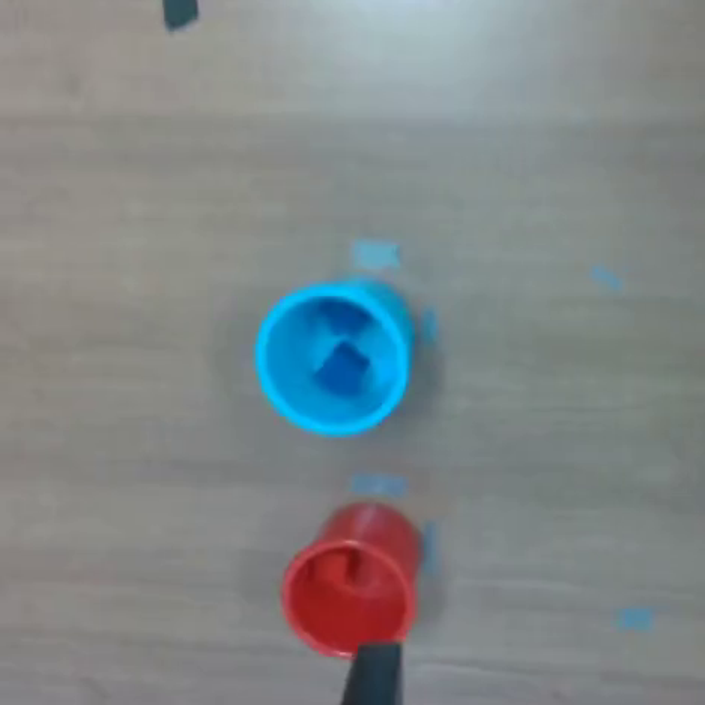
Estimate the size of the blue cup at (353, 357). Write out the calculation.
Real span ≈ 10.2 cm
Opposite edges: (256, 357), (411, 357)
Apparent span = 411 − 256 = 155 px
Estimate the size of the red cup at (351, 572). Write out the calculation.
Real span ≈ 10.6 cm
Opposite edges: (344, 655), (357, 504)
Apparent span = √((357 − 344)² + (655 − 504)²) = 152 px
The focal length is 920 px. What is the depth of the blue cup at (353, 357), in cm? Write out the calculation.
Depth = focal length × real span ÷ apparent span = 920 × 10.2 ÷ 155 = 60.5 cm
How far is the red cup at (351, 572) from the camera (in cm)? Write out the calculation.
Depth = focal length × real span ÷ apparent span = 920 × 10.6 ÷ 152 = 64.2 cm
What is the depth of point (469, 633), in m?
0.721
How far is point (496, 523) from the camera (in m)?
0.688
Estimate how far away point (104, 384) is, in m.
0.684
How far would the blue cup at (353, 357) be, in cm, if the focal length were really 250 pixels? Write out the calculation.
Depth = focal length × real span ÷ apparent span = 250 × 10.2 ÷ 155 = 16.5 cm
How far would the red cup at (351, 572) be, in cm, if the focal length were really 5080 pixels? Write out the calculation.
Depth = focal length × real span ÷ apparent span = 5080 × 10.6 ÷ 152 = 354.3 cm
